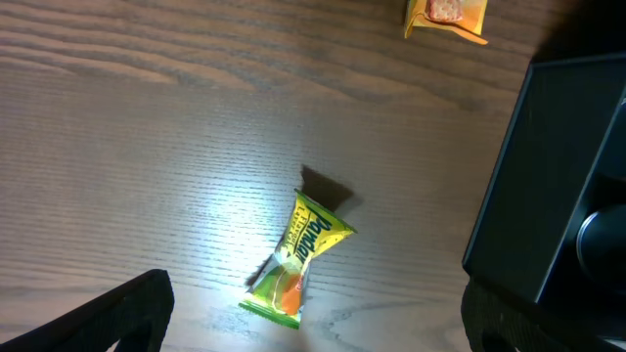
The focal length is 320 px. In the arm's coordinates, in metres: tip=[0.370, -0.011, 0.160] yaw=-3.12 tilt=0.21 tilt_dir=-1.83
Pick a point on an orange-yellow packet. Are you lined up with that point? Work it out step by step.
Orange-yellow packet: pixel (462, 22)
Going straight down, the gripper lands at: (302, 165)
Gap right in the image ≈ 0.107 m
Gap up in the image ≈ 0.104 m
Image right, in the arm's axes = (cos(yaw), sin(yaw)) = (cos(-3.12), sin(-3.12)) = (-1.000, -0.022)
Image up, in the arm's axes = (-sin(yaw), cos(yaw)) = (0.022, -1.000)
Move = gap right × image right + gap up × image up = 0.107 × (-1.000, -0.022) + 0.104 × (0.022, -1.000) = (-0.105, -0.106) m
New position = tip + move = (0.370, -0.011) + (-0.105, -0.106) = (0.265, -0.117) m
Distance to move = √((-0.105)² + (-0.106)²) = 0.149 m
Lined up (within 0.02 m)? 0.149 ≥ 0.02, so no
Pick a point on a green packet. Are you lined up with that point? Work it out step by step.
Green packet: pixel (316, 230)
Going straight down, the gripper lands at: (302, 165)
Gap right in the image ≈ 0.010 m
Gap up in the image ≈ -0.042 m
Image right, in the arm's axes = (cos(yaw), sin(yaw)) = (cos(-3.12), sin(-3.12)) = (-1.000, -0.022)
Image up, in the arm's axes = (-sin(yaw), cos(yaw)) = (0.022, -1.000)
Move = gap right × image right + gap up × image up = 0.010 × (-1.000, -0.022) + (-0.042) × (0.022, -1.000) = (-0.011, 0.042) m
New position = tip + move = (0.370, -0.011) + (-0.011, 0.042) = (0.359, 0.031) m
Distance to move = √((-0.011)² + 0.042²) = 0.043 m
Lined up (within 0.02 m)? 0.043 ≥ 0.02, so no
